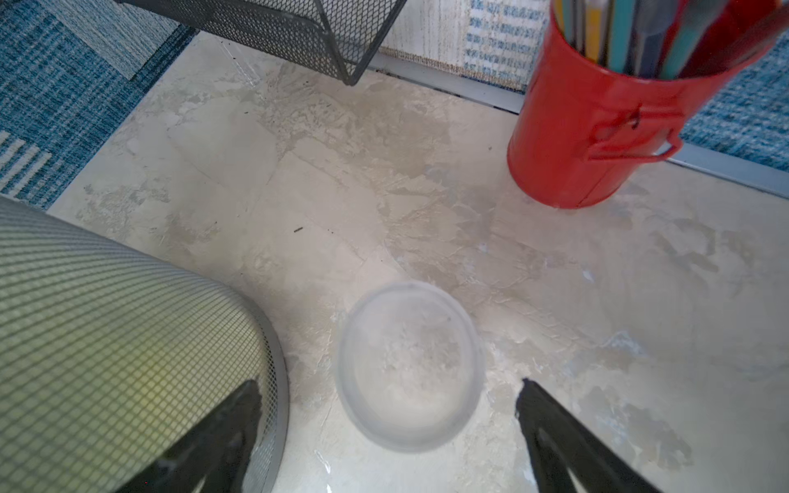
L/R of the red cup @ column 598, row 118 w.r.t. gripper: right
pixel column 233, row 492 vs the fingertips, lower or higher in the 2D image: lower
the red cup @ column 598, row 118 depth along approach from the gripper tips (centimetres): 9.6
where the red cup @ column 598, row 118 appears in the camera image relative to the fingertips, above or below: above
